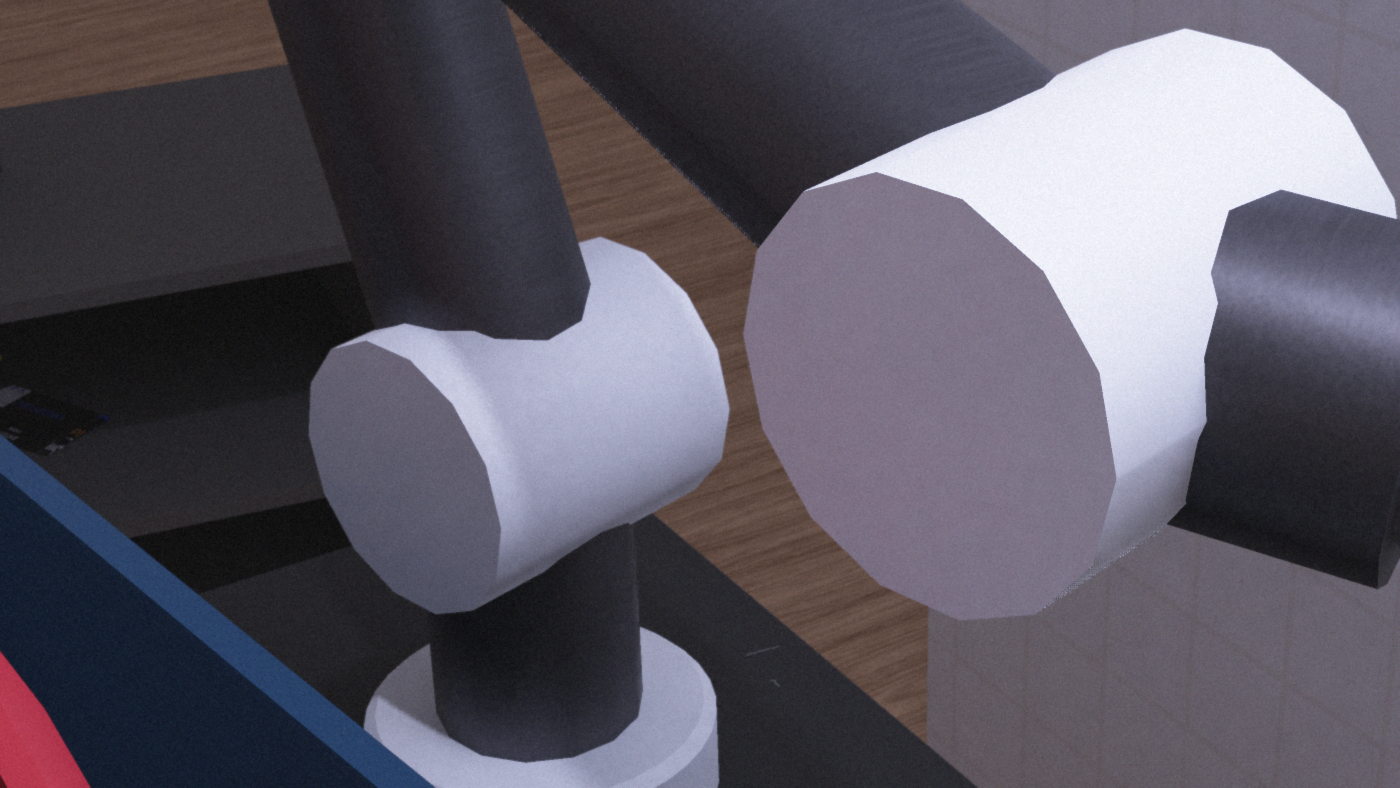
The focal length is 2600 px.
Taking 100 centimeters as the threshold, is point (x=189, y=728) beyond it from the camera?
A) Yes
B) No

B) No

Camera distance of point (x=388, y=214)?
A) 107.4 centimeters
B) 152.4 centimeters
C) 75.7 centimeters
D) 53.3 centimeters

C) 75.7 centimeters

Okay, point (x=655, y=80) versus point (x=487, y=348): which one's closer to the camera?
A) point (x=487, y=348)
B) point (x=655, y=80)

B) point (x=655, y=80)

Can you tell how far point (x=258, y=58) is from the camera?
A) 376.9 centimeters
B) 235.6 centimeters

A) 376.9 centimeters

